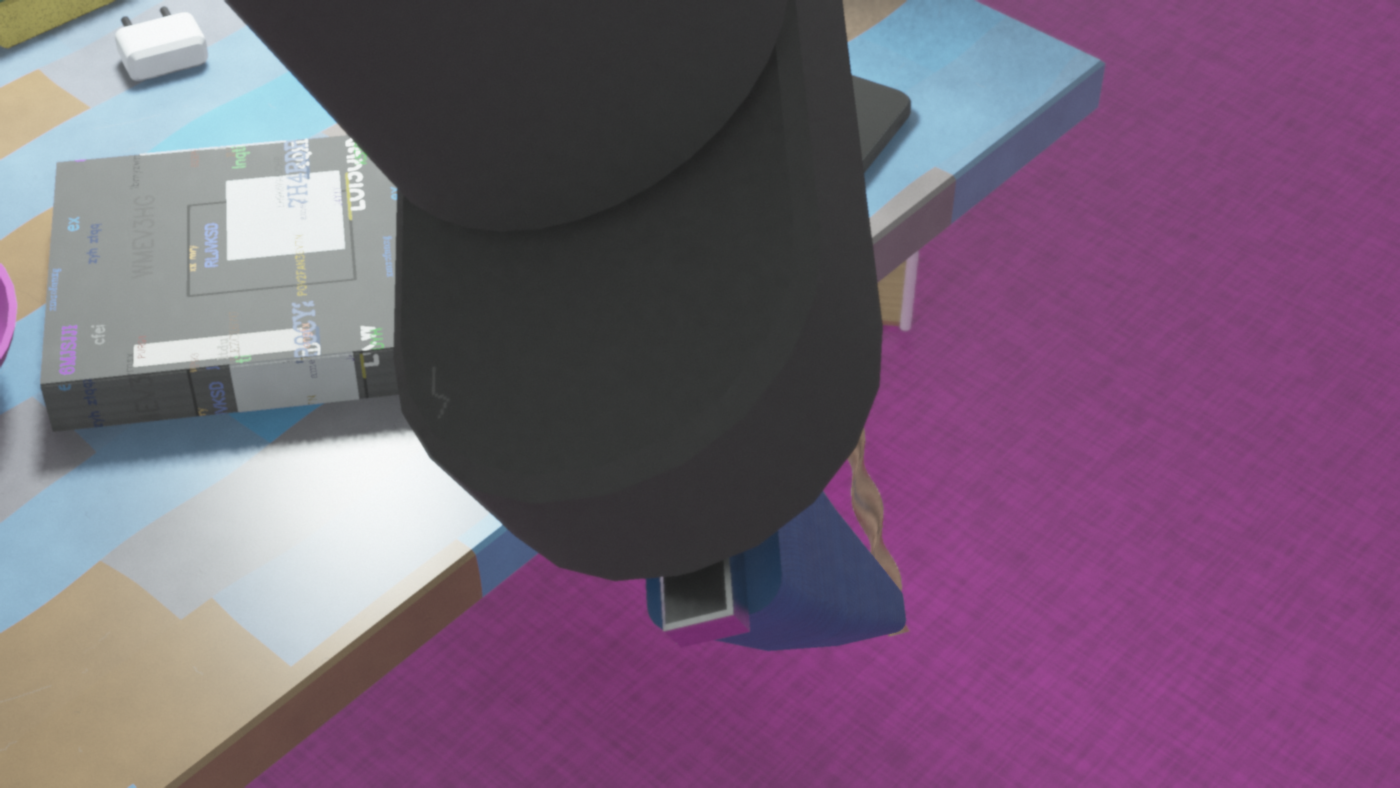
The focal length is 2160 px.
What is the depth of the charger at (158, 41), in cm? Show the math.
Real size ≈ 3.8 cm
Opposite edges: (118, 52), (200, 31)
Size in pixels = √((200 − 118)² + (52 − 31)²) = 85 px
Depth = focal length × real size / size in pixels = 2160 × 3.8 / 85 = 96.6 cm
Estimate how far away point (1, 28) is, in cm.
101.8
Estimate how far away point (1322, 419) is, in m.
2.20
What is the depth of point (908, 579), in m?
2.04
